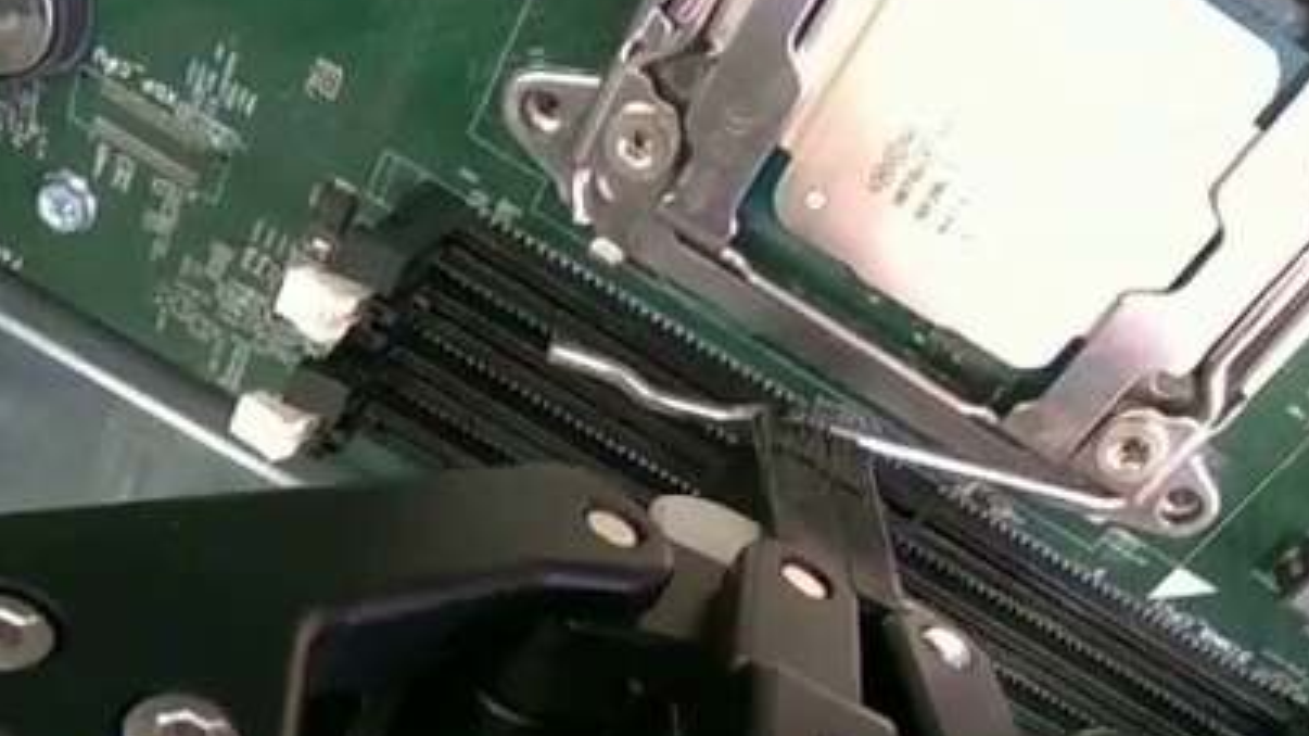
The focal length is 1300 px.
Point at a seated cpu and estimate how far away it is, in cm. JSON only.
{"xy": [1059, 102], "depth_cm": 13.5}
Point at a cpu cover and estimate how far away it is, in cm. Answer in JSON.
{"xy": [734, 37], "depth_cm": 13.8}
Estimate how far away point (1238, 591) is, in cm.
17.2
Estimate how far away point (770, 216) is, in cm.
15.1
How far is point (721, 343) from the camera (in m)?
0.166
